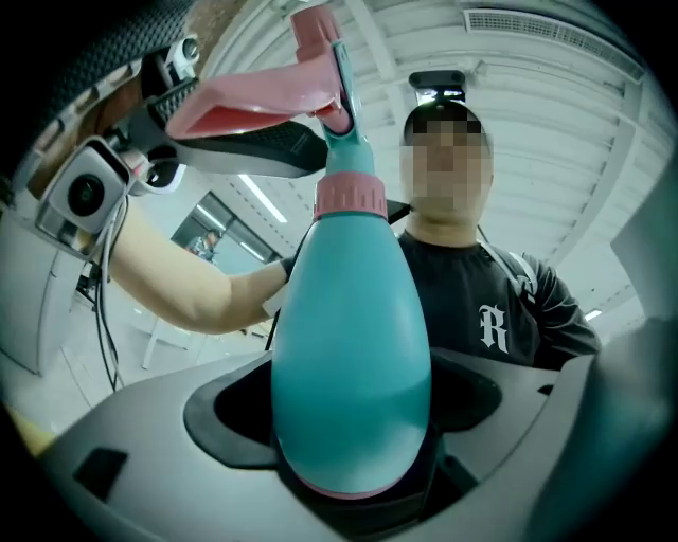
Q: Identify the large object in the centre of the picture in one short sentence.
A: It is a teal spray bottle with a pink trigger.
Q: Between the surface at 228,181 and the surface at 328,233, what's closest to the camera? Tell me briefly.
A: Going with the surface at 328,233.
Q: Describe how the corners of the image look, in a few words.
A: Dark, with heavy fisheye vignetting
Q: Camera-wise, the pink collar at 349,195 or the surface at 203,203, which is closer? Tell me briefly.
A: The pink collar at 349,195, it seems.
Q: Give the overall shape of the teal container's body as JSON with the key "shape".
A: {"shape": "teardrop"}
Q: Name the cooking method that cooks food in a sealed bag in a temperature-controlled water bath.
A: Sous vide
